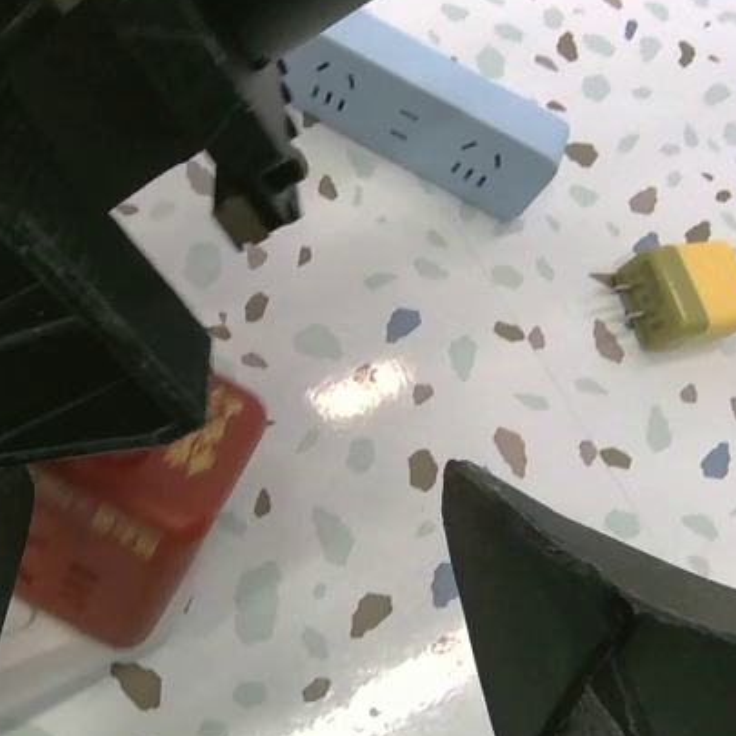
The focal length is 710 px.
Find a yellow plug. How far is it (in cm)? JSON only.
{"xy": [687, 293], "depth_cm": 29.2}
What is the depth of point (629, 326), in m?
0.313
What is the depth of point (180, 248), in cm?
28.7
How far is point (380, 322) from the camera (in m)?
0.291
